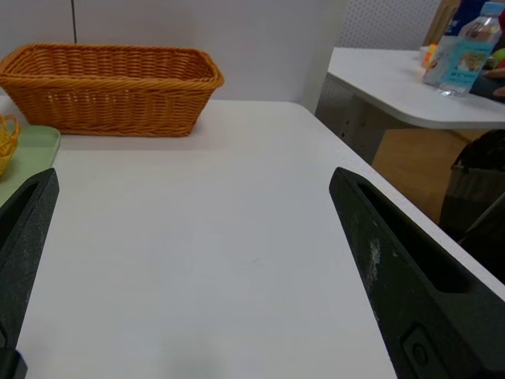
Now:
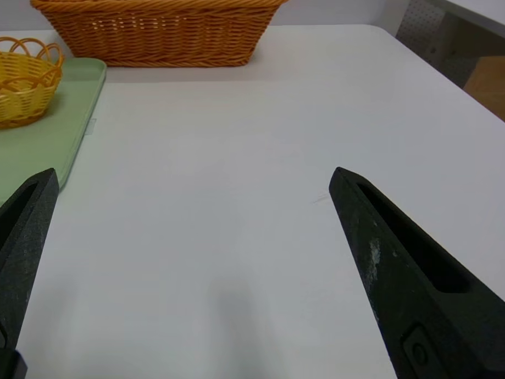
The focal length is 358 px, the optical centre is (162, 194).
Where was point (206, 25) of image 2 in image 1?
[153, 102]
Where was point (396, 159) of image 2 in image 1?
[316, 222]
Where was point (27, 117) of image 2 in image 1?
out of view
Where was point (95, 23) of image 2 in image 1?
[51, 96]
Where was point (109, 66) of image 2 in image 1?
[62, 133]
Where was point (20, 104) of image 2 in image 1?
out of view
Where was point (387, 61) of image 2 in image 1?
[307, 135]
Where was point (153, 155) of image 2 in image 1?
[104, 221]
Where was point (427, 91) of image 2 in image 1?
[339, 162]
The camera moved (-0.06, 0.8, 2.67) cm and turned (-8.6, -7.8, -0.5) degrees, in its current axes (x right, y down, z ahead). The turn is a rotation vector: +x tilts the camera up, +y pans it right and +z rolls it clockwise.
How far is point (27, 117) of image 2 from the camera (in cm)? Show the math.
Match in image 1: out of view, so can't triangulate
Depth by eye ≈ 34.6 cm
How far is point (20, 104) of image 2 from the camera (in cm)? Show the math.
Match in image 1: out of view, so can't triangulate
Depth by eye ≈ 32.4 cm
